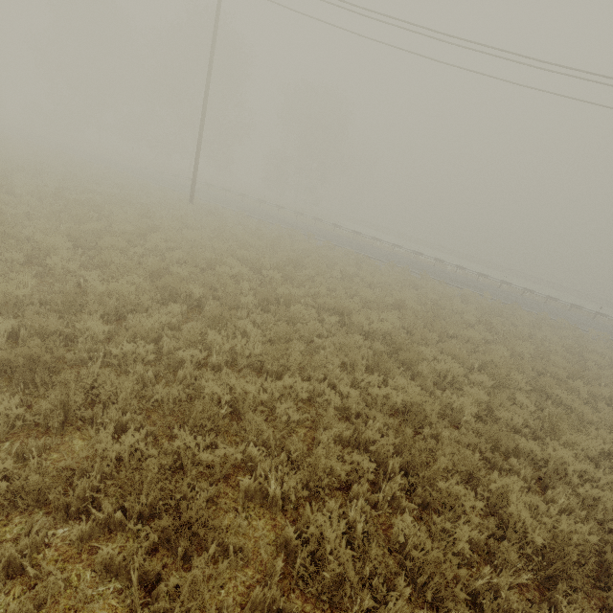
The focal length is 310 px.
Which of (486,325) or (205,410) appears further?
(486,325)

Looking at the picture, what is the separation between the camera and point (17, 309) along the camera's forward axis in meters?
5.57

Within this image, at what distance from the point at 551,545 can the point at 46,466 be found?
5.83 metres

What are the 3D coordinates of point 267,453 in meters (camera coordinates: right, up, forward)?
(-0.53, -1.99, 4.16)

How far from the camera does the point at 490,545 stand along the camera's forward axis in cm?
372

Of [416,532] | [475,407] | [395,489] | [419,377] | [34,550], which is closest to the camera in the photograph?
[34,550]

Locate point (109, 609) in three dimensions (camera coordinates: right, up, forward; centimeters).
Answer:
(-159, -245, 248)

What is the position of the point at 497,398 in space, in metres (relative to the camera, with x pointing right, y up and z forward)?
(4.44, -2.15, 7.12)

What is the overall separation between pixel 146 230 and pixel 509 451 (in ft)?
38.9

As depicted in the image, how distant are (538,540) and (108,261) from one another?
9518 mm

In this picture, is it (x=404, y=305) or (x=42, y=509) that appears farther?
(x=404, y=305)

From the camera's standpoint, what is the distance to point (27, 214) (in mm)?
10172

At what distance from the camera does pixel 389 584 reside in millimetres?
3127

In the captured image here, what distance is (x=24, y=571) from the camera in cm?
251

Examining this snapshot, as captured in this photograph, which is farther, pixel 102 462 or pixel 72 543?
pixel 102 462

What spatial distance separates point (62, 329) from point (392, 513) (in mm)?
5674

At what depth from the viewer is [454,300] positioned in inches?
607

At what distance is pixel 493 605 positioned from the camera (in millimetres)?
3094

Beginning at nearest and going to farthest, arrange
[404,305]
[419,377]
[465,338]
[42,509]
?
[42,509] → [419,377] → [465,338] → [404,305]

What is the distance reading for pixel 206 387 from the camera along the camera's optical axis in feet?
14.9
